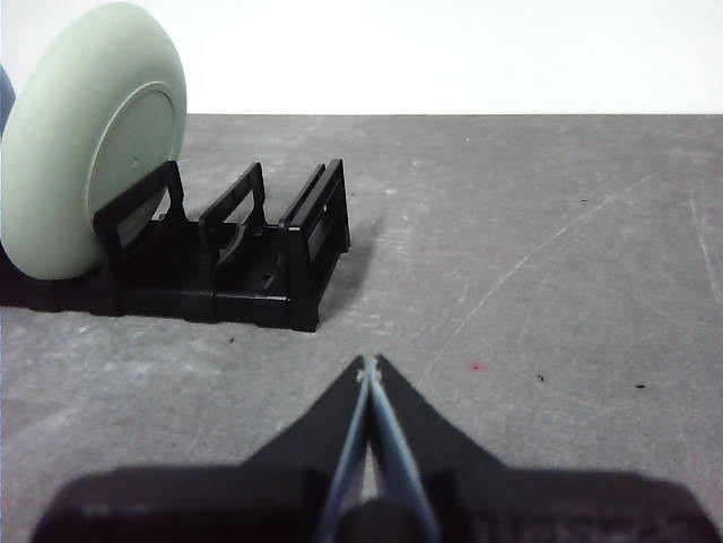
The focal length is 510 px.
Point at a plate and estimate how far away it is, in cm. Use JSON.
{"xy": [96, 119], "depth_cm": 29.6}
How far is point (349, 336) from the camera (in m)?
0.34
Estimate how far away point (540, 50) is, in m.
0.69
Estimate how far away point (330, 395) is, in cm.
10.4
